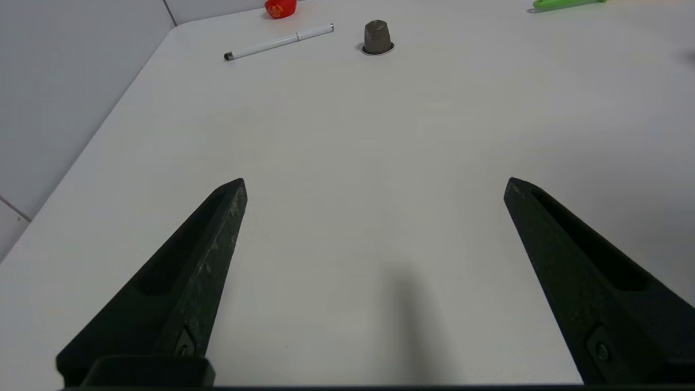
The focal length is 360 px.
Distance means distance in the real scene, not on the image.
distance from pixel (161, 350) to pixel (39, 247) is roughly 271 millimeters
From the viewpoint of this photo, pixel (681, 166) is 220 millimeters away.
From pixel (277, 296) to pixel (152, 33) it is 458 millimeters.
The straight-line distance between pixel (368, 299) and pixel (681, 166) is 211 millimeters.
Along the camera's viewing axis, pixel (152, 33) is 481 millimeters out.
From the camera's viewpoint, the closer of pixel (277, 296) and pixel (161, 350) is pixel (161, 350).
